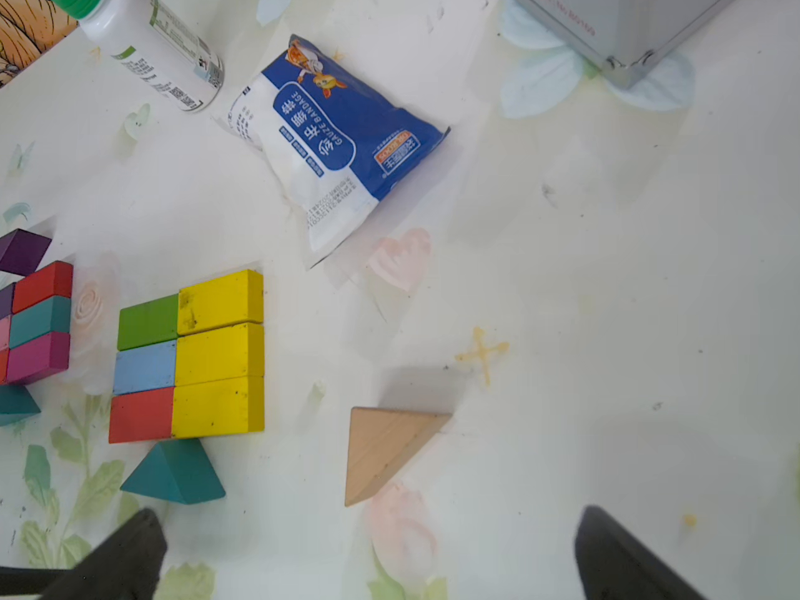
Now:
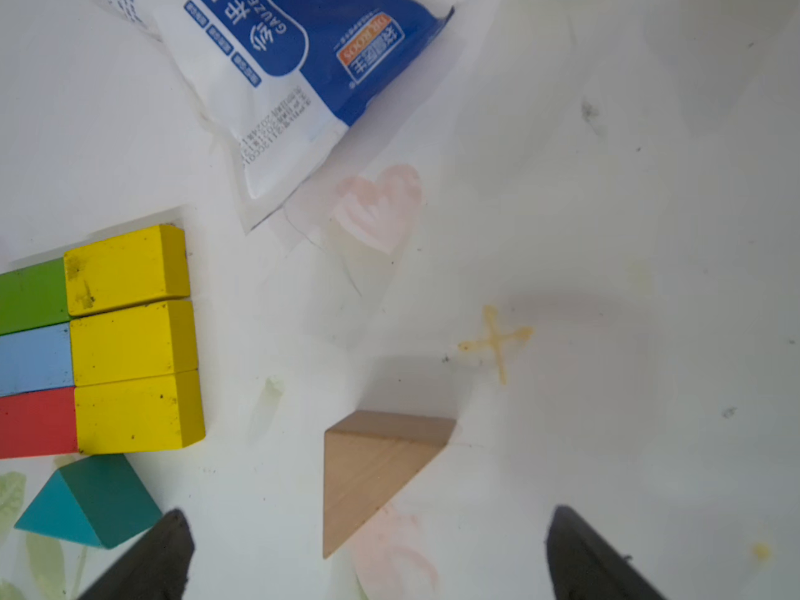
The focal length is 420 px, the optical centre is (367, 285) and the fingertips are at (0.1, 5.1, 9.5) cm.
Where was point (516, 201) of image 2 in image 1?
[498, 252]
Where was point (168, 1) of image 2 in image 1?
[269, 126]
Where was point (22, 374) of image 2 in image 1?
[138, 378]
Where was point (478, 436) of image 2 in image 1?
[469, 427]
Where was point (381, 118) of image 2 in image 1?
[403, 197]
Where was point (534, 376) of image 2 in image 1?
[512, 379]
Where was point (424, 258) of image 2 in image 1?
[432, 293]
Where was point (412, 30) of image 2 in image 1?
[425, 141]
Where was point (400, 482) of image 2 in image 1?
[406, 448]
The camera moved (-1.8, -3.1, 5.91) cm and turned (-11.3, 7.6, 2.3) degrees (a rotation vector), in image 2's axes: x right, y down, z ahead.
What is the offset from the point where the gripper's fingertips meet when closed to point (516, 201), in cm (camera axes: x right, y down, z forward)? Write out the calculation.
In image 1: (498, 252)
Lens distortion: small
With the camera's turn undone = (498, 252) rotated by (11.3, -7.6, -2.3) degrees = (439, 164)
Disparity in x = 439 - 516 = -77 px
Pixels from centre = 439 - 367 = 72 px
Depth = (focal length · move right - pixels from centre · move ahead) / disparity = (420 · (-1.8) - 72 · 5.91) / (-77) = (-756 - 425.52) / (-77) = -1181.52 / (-77) = 15.3 cm
Right of the camera ≈ 5.5 cm
Down from the camera ≈ -2.9 cm
From the fingertips = (right, down, depth) - fingertips = (5.5, -2.9, 15.3) - (0.1, 5.1, 9.5) = (5.4, -8.0, 5.8) cm
If I closed now, would that point be between the fingertips? no
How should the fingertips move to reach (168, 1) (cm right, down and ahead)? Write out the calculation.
In image 1: (269, 126)
Lens distortion: small, but non-square pixels can throw off triangulation
Depth by eye ≈ 15.8 cm
Right of the camera ≈ -7.5 cm
Down from the camera ≈ -10.0 cm
From the fingertips = (right, down, depth) - fingertips = (-7.5, -10.0, 15.8) - (0.1, 5.1, 9.5) = (-7.6, -15.1, 6.3) cm
If I closed now, would that point be between the fingertips? no
